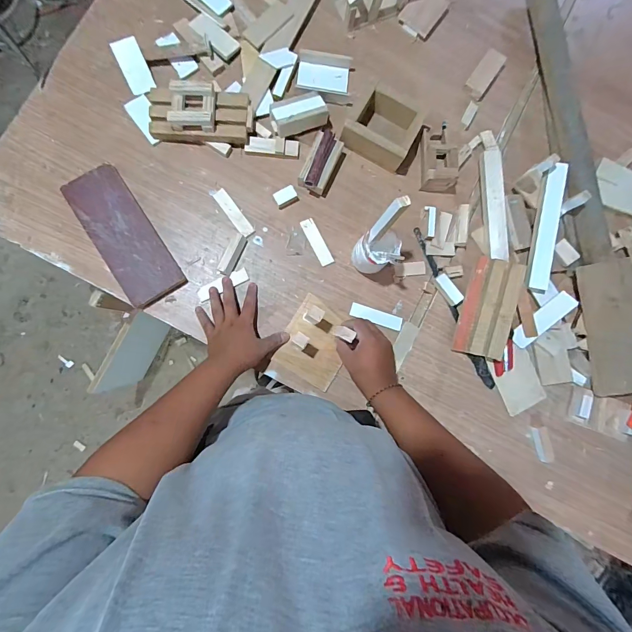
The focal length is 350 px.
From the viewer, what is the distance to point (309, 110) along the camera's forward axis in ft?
1.947

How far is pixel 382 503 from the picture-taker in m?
0.263

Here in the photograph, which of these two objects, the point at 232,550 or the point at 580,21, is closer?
the point at 232,550

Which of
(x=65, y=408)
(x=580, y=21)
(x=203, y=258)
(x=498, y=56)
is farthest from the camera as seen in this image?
(x=65, y=408)

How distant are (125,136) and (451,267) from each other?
2.072 ft

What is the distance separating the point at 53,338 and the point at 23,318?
0.124m

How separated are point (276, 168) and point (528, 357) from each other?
0.572m

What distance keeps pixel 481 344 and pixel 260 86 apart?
0.601 m

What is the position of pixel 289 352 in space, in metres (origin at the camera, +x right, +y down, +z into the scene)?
(-0.046, 0.062, 0.601)

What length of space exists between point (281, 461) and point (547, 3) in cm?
98.1

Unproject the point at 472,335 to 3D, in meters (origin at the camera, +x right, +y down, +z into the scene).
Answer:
(0.273, 0.034, 0.619)

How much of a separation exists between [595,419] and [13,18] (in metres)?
2.202

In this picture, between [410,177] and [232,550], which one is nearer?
[232,550]

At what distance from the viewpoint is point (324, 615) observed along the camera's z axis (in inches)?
7.48

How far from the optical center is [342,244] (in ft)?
2.085

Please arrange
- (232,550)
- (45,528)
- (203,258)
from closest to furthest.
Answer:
(232,550)
(45,528)
(203,258)

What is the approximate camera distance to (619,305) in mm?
612

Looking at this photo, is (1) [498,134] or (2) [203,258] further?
(1) [498,134]

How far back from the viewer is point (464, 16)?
712 millimetres

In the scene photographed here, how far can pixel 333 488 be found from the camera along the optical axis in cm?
28.2

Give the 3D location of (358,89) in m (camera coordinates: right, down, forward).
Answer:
(0.081, -0.430, 0.661)

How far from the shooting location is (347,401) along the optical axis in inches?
24.66

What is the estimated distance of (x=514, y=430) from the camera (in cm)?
64.2
